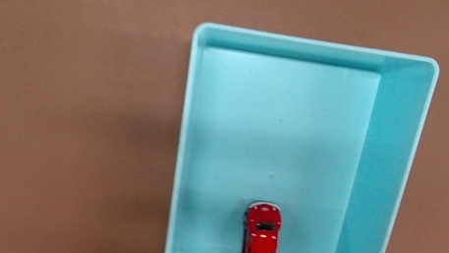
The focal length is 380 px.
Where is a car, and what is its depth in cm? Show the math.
Location: (262, 217)
Edge pixels: (243, 240), (278, 243)
Size in pixels = sqrt((278 - 243)^2 + (243 - 240)^2) = 35 px
Real size: about 4.3 cm
Depth = focal length * real size / size in pixels = 380 * 4.3 / 35 = 46.7 cm
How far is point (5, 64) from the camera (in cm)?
46.3
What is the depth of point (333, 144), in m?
0.48
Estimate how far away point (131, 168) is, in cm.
49.7
